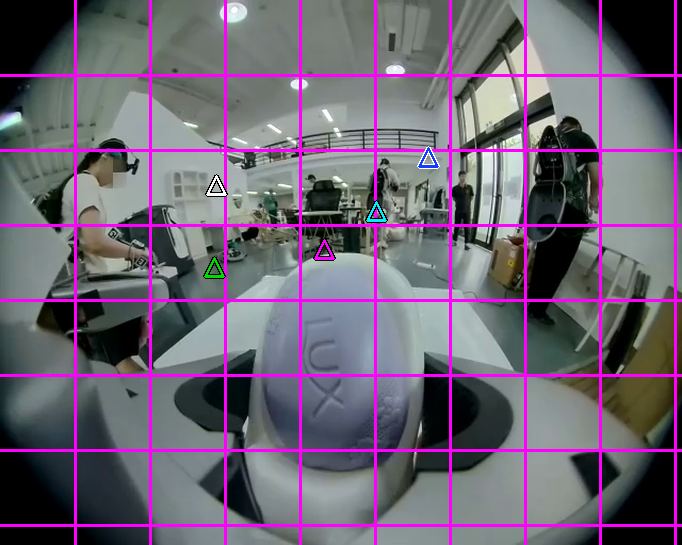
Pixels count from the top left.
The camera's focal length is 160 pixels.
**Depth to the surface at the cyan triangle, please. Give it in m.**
1.13

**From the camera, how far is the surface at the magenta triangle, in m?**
2.32

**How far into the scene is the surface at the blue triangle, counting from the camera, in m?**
4.15

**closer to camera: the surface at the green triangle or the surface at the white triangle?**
surface at the green triangle

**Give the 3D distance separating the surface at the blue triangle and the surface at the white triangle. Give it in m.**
6.31

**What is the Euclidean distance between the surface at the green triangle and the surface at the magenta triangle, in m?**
1.76

